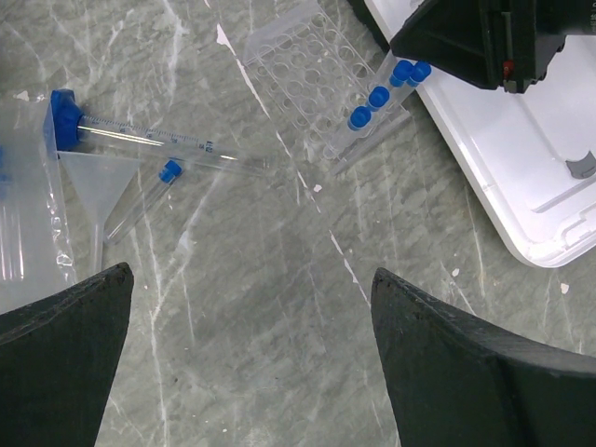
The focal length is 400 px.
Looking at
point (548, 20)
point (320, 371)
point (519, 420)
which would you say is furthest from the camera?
point (320, 371)

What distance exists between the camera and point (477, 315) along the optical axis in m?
0.360

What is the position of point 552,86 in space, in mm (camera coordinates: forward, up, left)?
(374, 122, -226)

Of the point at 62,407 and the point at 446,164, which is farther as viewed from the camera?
the point at 446,164

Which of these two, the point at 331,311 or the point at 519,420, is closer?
the point at 519,420

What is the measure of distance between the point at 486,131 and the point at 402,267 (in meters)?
0.135

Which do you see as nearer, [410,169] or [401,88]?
[401,88]

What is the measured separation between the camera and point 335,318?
0.335m

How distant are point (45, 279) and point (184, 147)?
0.152 meters

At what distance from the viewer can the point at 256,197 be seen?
340 mm

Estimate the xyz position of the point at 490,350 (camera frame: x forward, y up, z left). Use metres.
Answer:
(0.078, -0.024, -0.036)

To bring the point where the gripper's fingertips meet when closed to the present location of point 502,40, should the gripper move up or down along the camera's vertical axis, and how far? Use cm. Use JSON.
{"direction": "up", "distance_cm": 11.1}

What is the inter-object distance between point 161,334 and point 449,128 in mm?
281

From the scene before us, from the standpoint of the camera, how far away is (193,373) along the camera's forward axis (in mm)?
305

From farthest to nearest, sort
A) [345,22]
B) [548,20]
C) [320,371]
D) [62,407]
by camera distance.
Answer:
[345,22]
[320,371]
[548,20]
[62,407]

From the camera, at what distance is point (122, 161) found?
0.321 meters

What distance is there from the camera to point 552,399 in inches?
2.24

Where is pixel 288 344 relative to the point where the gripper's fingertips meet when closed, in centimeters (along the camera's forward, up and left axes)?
(17.5, -7.9, -0.9)

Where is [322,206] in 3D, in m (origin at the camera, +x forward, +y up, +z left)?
(0.351, 0.015, -0.021)

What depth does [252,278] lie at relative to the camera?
328mm

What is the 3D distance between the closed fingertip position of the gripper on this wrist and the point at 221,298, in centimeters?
18.2

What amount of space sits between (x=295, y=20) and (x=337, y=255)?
22.4 cm

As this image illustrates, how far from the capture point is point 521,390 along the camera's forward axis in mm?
63

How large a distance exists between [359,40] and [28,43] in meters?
0.296

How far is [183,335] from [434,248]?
226mm

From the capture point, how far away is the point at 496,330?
0.307 ft

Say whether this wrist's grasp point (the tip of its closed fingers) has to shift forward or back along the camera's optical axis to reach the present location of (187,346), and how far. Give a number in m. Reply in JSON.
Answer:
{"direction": "forward", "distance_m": 0.159}
